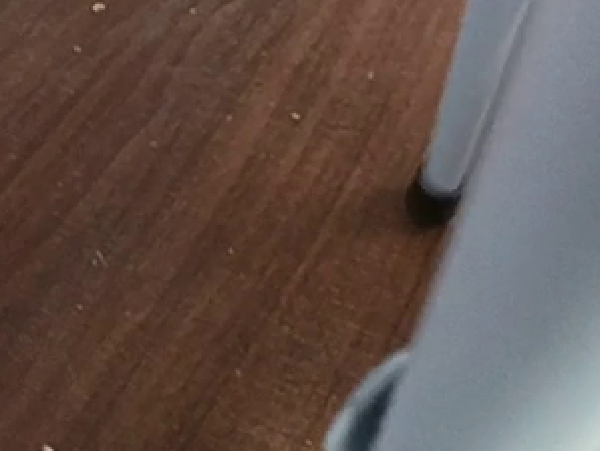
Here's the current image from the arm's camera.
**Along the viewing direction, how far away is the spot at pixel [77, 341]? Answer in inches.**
9.0in

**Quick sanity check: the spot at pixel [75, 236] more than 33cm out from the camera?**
no

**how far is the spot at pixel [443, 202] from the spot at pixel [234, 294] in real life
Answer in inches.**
3.2in

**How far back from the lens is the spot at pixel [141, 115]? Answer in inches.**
11.2in

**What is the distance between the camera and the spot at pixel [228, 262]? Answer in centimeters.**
24.1cm

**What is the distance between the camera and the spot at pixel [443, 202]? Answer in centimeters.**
24.3cm

